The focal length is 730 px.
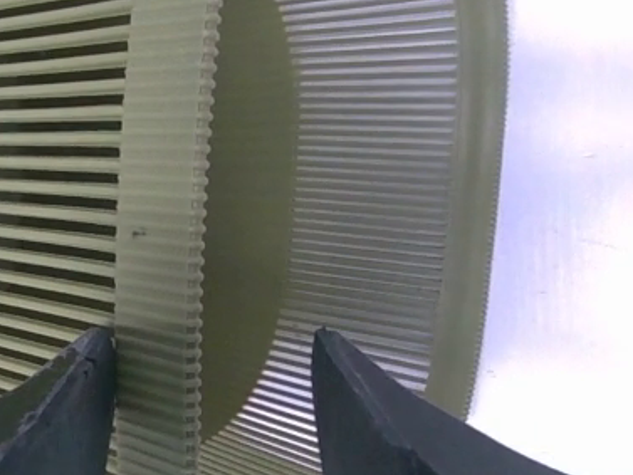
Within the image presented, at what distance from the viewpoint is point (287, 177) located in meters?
0.291

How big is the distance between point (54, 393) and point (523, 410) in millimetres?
294

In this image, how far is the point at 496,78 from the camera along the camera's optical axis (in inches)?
10.35

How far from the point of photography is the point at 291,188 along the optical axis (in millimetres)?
291

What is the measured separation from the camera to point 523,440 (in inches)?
14.02

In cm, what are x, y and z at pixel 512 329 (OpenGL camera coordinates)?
(9.0, -4.3, -35.4)

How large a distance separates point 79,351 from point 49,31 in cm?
7.8

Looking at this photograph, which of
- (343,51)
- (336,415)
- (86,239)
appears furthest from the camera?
(343,51)

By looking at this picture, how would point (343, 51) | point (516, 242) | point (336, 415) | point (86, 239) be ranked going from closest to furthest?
point (336, 415) → point (86, 239) → point (343, 51) → point (516, 242)

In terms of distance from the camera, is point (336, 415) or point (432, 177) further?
point (432, 177)

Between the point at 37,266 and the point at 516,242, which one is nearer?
the point at 37,266

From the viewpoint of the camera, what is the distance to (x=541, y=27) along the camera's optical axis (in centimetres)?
34.0

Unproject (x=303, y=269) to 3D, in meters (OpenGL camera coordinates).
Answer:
(-0.006, -0.012, -0.293)

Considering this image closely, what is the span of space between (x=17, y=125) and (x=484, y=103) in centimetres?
16.7

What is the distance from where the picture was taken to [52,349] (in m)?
0.155

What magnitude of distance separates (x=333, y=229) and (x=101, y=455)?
0.580ft

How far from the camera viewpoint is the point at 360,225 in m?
0.285

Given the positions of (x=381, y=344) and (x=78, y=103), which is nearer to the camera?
(x=78, y=103)

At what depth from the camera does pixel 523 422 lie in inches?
14.00

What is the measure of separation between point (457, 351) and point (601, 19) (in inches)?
6.41

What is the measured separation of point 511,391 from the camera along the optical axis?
0.357m

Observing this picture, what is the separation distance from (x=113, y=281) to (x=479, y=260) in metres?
0.170

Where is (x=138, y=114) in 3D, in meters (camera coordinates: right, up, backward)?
(-0.034, 0.024, -0.135)
